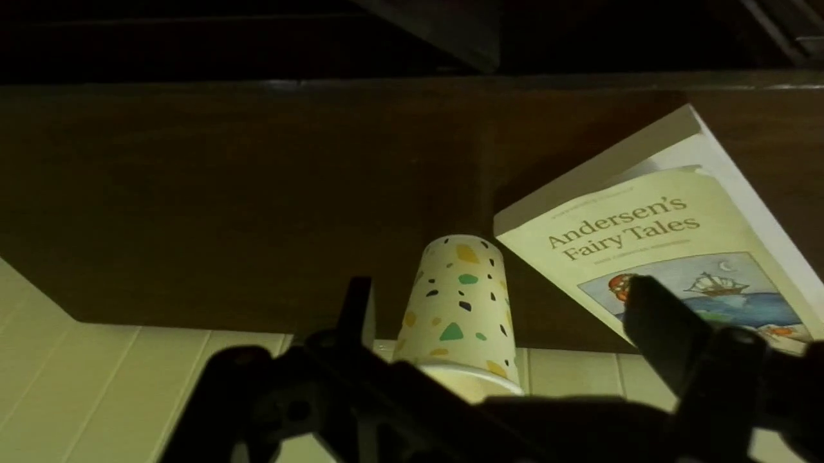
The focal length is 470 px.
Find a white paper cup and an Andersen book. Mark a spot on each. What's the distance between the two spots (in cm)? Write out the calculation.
White paper cup: at (456, 339), depth ≈ 25.8 cm
Andersen book: at (656, 213), depth ≈ 25.6 cm
Offset across the image ≈ 12.9 cm
Depth offset = 25.8 - 25.6 = 0.2 cm
Distance = sqrt(offset across the image^2 + depth offset^2) = sqrt(12.9^2 + 0.2^2) = 12.9 cm
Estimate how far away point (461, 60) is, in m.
0.26
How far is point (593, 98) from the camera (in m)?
0.24
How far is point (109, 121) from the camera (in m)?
0.29
